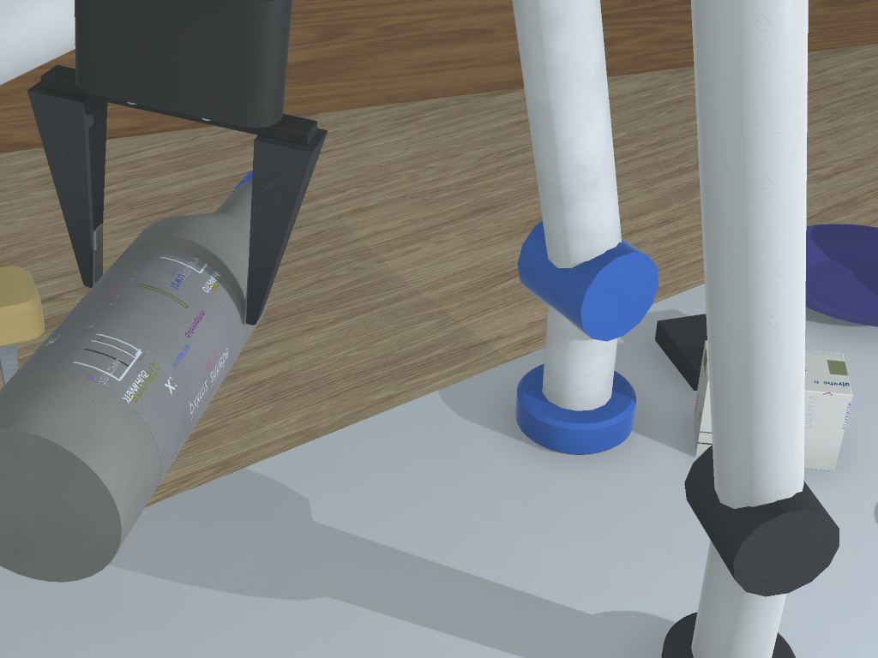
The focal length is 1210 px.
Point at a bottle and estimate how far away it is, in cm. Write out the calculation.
Location: (120, 391)
Edge pixels: (57, 325), (202, 414)
Span in pixels = √((202 - 57)² + (414 - 325)²) = 170 px
Real span ≈ 7.3 cm
Depth = focal length · real span / span in pixels = 1210 · 7.3 / 170 = 52.0 cm
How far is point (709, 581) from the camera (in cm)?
78.9
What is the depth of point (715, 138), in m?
0.598
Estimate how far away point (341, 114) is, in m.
3.477
